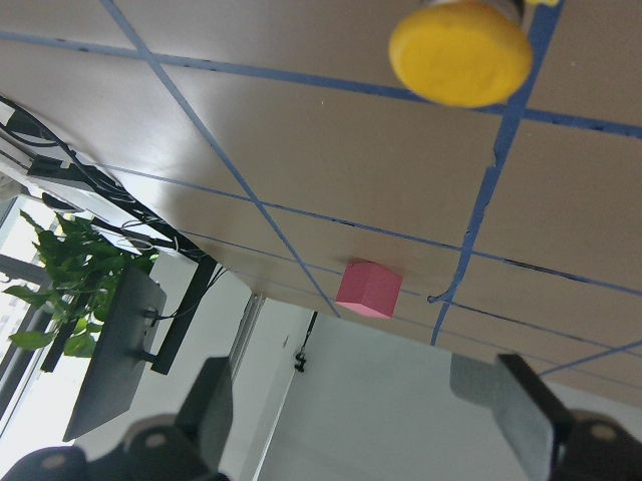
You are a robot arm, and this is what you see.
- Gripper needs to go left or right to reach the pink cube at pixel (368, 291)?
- Right.
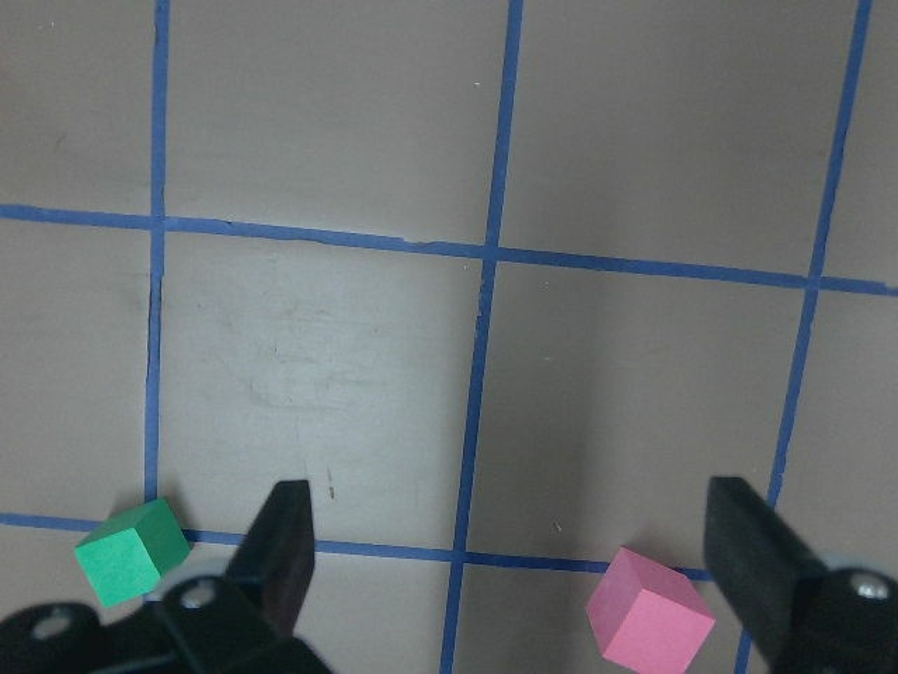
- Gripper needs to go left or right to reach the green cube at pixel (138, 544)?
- Left.
